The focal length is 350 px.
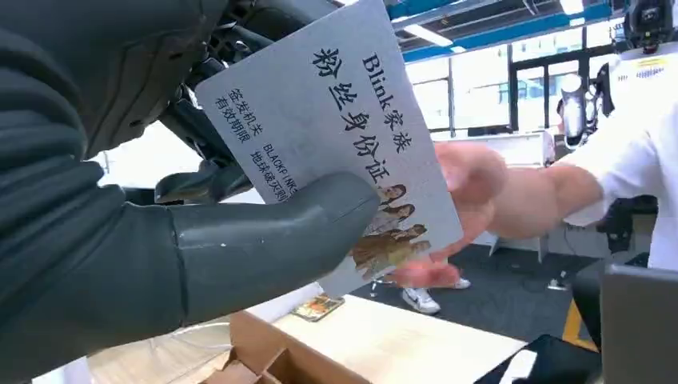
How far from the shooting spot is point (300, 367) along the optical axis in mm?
259

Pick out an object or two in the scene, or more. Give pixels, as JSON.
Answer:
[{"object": "card", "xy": [336, 120]}]
